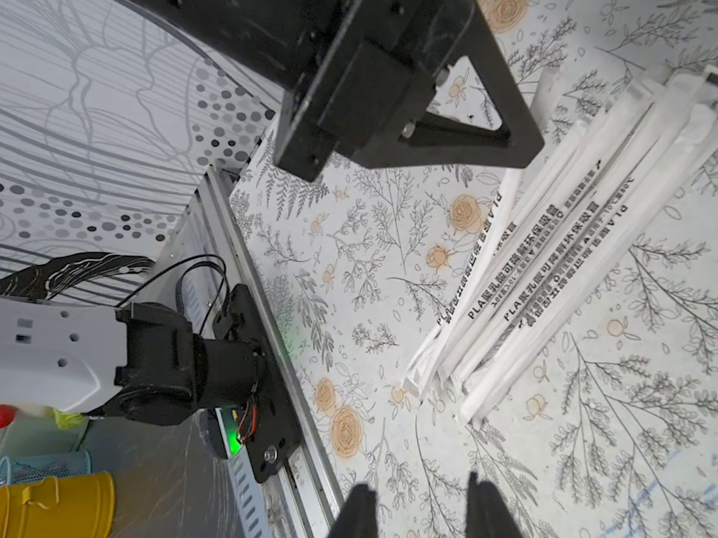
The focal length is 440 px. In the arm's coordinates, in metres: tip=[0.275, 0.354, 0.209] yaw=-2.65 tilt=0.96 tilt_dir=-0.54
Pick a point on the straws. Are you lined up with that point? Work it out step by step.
Straws: at (566, 244)
Going straight down, the gripper lands at: (632, 450)
Offset right in the picture ≈ -0.021 m
Offset up in the picture ≈ 0.112 m
Picture right, in the arm's axes = (cos(yaw), sin(yaw)) = (cos(-2.65), sin(-2.65)) = (-0.882, -0.472)
Picture up, in the arm's axes = (-sin(yaw), cos(yaw)) = (0.472, -0.882)
Move = offset right · picture right + offset up · picture up = -0.021 · (-0.882, -0.472) + 0.112 · (0.472, -0.882) = (0.071, -0.089) m
Goal = tip + move = (0.275, 0.354) + (0.071, -0.089) = (0.346, 0.265) m
Distance to move = √(0.071² + (-0.089)²) = 0.114 m
Lined up (within 0.02 m)? 0.114 ≥ 0.02, so no
